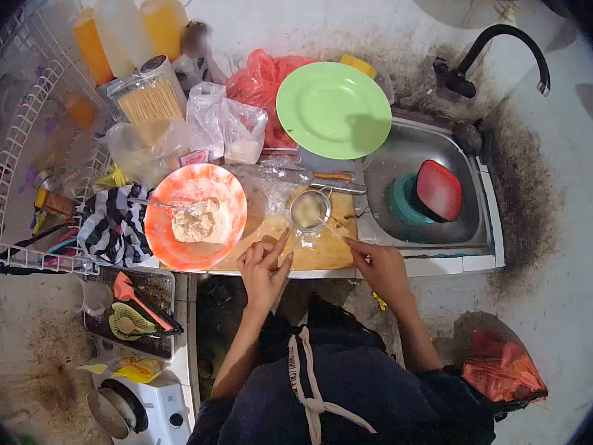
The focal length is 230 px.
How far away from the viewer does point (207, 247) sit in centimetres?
39.3

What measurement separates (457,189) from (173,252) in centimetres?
71.1

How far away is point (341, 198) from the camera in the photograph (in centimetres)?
44.8

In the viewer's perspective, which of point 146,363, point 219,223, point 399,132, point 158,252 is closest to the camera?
point 158,252

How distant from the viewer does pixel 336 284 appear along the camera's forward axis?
1.295 meters

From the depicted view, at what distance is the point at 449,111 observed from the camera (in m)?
0.527

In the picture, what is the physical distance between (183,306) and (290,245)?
0.456 metres

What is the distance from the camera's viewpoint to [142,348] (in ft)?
1.852

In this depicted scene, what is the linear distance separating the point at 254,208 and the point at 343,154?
19.3 centimetres

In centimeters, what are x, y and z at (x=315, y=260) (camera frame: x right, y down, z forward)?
(3.5, 7.0, 42.1)

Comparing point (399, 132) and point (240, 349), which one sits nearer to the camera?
point (240, 349)

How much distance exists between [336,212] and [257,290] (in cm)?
21.3

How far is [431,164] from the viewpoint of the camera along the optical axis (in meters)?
0.529

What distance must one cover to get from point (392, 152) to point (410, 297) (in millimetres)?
511

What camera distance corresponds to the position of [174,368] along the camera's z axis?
54.9cm

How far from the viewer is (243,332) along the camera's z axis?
1.153ft

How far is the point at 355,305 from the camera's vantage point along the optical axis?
1.246 m

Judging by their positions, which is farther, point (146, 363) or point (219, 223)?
point (146, 363)

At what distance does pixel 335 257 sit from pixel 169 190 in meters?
0.333

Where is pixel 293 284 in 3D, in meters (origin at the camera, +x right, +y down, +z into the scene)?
(-0.019, 0.363, 1.313)

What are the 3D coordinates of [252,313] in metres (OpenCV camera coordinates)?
(-0.074, 0.154, 0.360)

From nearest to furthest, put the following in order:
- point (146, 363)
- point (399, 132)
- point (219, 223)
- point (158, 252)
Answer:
point (158, 252), point (219, 223), point (146, 363), point (399, 132)
